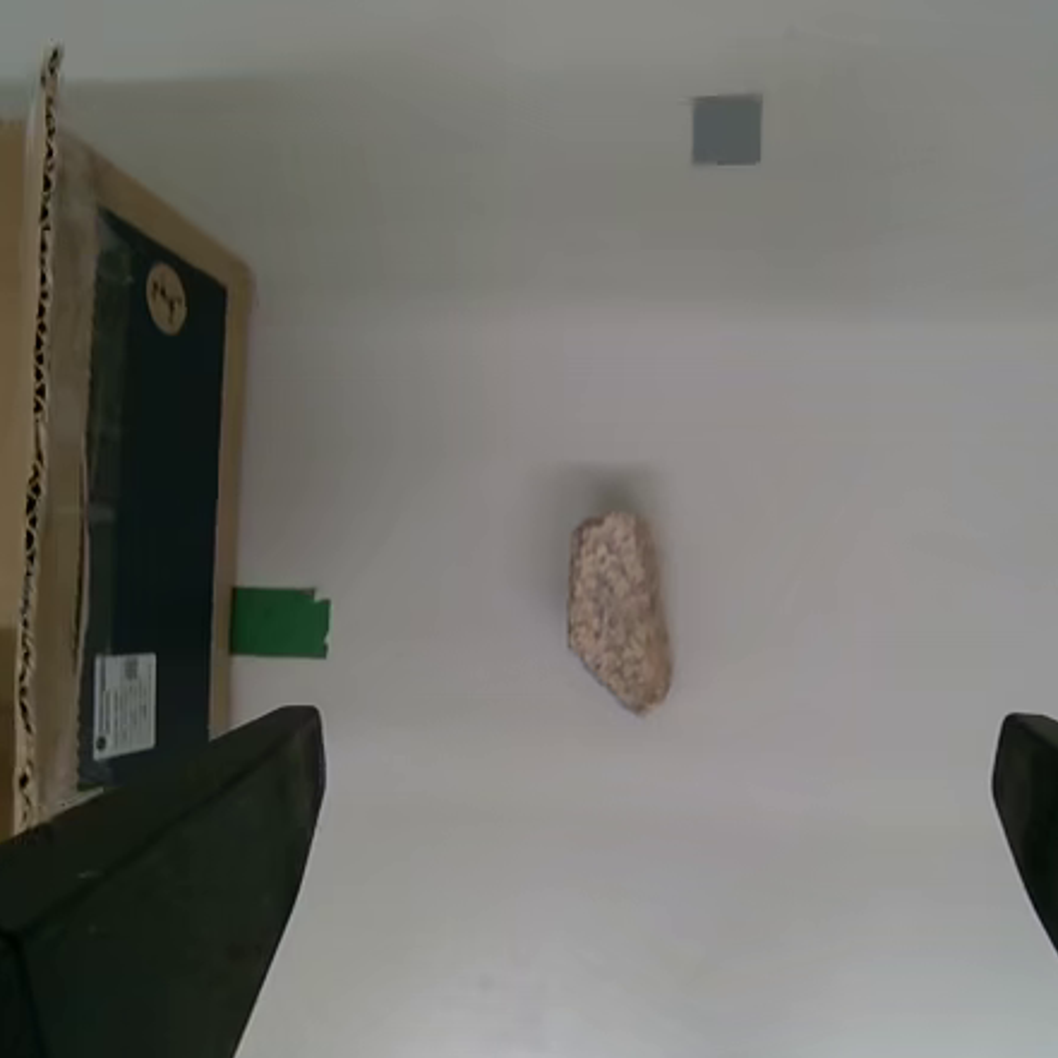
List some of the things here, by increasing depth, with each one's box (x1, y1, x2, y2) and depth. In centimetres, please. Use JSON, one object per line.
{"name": "gray square", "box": [693, 94, 763, 166], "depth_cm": 33.4}
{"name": "green tape piece", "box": [230, 588, 331, 660], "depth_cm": 35.3}

